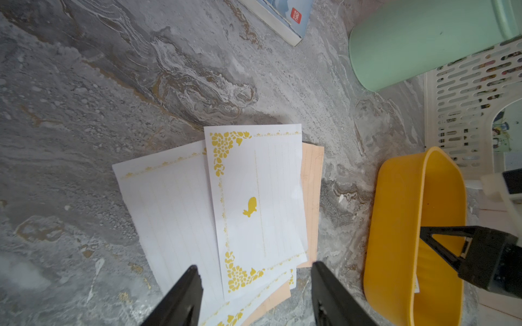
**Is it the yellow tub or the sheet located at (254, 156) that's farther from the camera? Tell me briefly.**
That's the yellow tub.

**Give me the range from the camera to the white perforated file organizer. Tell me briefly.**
The white perforated file organizer sits about 350 mm away.

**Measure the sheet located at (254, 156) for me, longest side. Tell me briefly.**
148 mm end to end.

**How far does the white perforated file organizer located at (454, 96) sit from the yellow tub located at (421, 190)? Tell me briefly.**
roughly 267 mm

